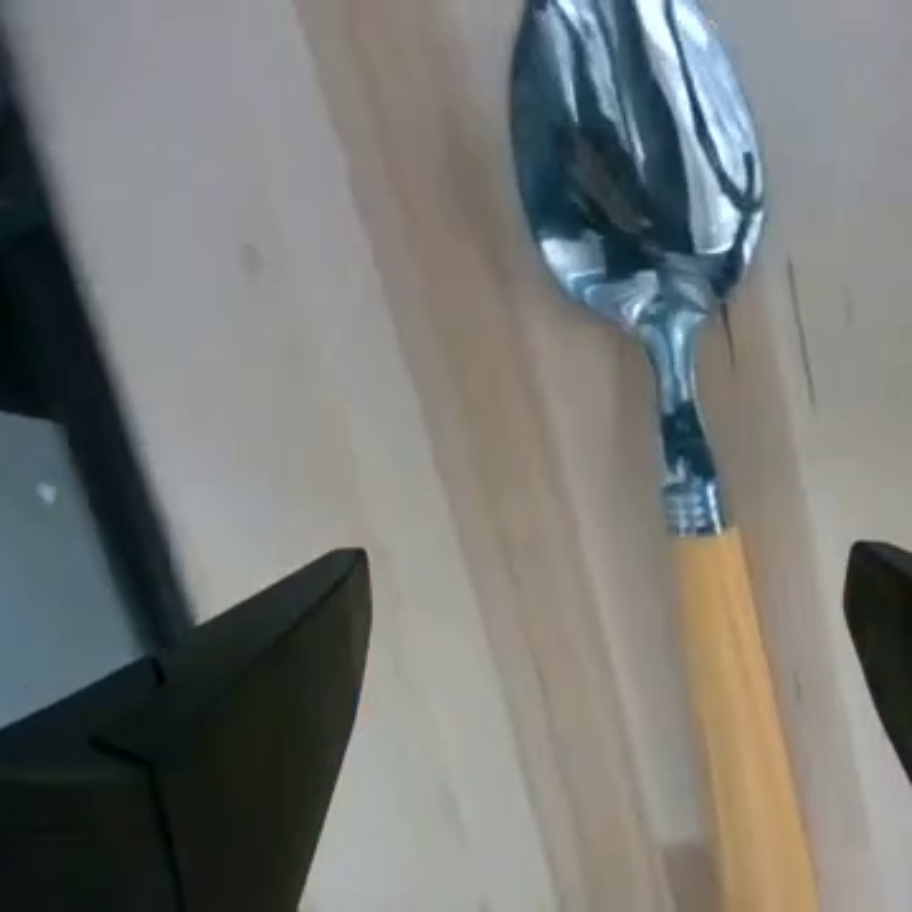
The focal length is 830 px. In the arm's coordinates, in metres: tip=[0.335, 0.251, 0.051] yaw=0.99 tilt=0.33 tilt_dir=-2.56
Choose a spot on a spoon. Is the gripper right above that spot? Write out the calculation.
Spoon: at (632, 122)
Spot straight below the gripper: (685, 495)
Error right in the picture ≈ -0.009 m
Error up in the picture ≈ 0.063 m
Picture right, in the arm's axes = (cos(yaw), sin(yaw)) = (cos(0.99), sin(0.99)) = (0.549, 0.836)
Picture up, in the arm's axes = (-sin(yaw), cos(yaw)) = (-0.836, 0.549)
Move = error right × picture right + error up × picture up = -0.009 × (0.549, 0.836) + 0.063 × (-0.836, 0.549) = (-0.058, 0.027) m
Goal = tip + move = (0.335, 0.251) + (-0.058, 0.027) = (0.277, 0.278) m
Length of the move = √((-0.058)² + 0.027²) = 0.064 m
Lined up (within 0.02 m)? 0.064 ≥ 0.02, so no
